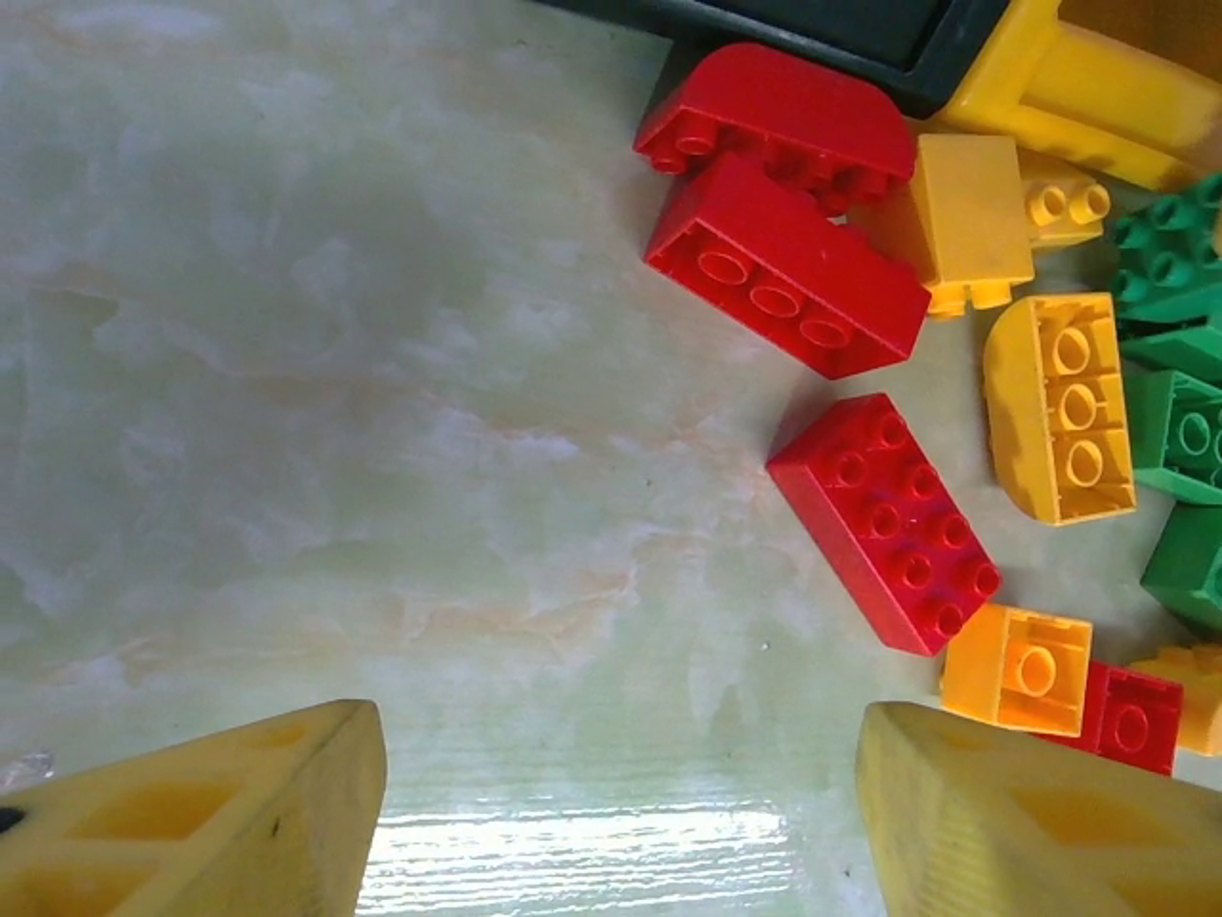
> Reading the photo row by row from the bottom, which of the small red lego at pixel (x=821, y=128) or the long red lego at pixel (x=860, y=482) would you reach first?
The long red lego
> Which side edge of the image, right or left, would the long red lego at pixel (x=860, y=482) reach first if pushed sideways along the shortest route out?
Right
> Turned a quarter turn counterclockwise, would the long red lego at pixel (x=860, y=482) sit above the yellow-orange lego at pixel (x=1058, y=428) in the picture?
No
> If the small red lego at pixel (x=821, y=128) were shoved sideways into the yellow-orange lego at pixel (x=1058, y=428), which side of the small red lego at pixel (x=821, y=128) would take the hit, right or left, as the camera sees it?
Right
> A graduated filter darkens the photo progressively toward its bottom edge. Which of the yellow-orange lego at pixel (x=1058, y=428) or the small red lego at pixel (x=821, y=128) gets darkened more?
The yellow-orange lego
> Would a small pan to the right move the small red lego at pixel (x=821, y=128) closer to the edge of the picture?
No
